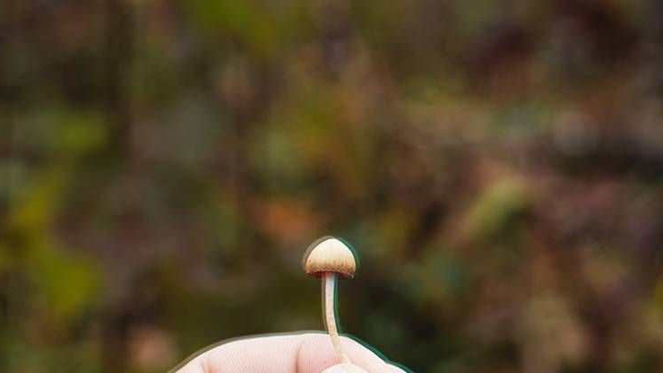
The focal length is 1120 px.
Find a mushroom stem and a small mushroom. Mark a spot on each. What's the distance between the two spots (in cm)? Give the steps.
Mushroom stem: pixel (332, 314), depth ≈ 23.0 cm
Small mushroom: pixel (329, 271), depth ≈ 23.0 cm
Offset in the image plane ≈ 0.9 cm
Depth offset = 23.0 - 23.0 = 0.0 cm
Straight-line distance = √(offset in the image plane² + depth offset²) = √(0.9² + 0.0²) = 0.9 cm
